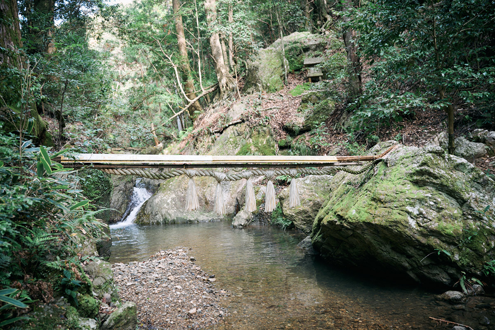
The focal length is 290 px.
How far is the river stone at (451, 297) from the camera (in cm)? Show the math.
Opposite edges: (439, 295), (466, 298)
Actual size ≈ 35.4 cm
Size in pixels = √((466 - 439)² + (298 - 295)²) = 27 px
Depth = focal length × actual size / size in pixels = 290 × 35.4 / 27 = 380.2 cm
